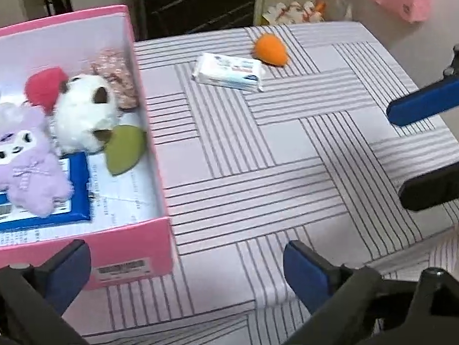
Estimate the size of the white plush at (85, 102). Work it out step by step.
True size ≈ 7.9 cm
Endpoints: (85, 75), (85, 150)
Size in pixels = 150 - 75 = 75 px
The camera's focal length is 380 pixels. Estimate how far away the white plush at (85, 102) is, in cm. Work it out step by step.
Distance = focal length * true size / size in pixels = 380 * 7.9 / 75 = 40.0 cm
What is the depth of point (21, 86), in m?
0.463
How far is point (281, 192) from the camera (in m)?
0.384
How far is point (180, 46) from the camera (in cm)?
53.6
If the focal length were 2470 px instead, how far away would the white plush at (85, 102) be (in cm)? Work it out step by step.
Distance = focal length * true size / size in pixels = 2470 * 7.9 / 75 = 260.2 cm
